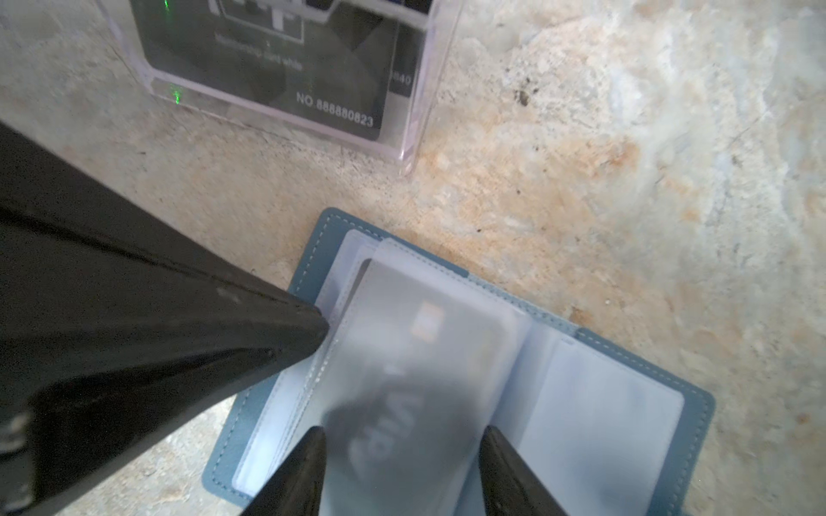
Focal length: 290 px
If you swept your gaze across the photo from one side edge to the other, which edge, left or right, should you start from to reach the open card holder at pixel (x=697, y=402) as late as possible?
1. left 2. right
1
To get the open card holder at pixel (x=697, y=402) out of the picture by the longest sideways route, do I slide it left or right?
1. left 2. right
1
